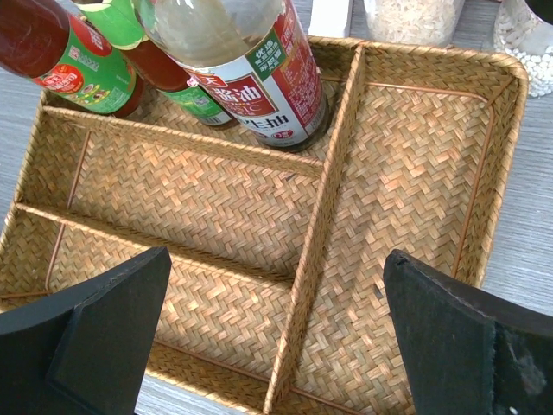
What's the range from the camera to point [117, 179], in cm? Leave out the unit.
35.3
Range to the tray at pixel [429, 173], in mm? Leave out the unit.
278
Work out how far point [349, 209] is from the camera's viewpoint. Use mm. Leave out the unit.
291
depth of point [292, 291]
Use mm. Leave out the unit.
235
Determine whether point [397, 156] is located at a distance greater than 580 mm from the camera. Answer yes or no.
no
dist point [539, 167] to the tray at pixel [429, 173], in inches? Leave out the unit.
2.9
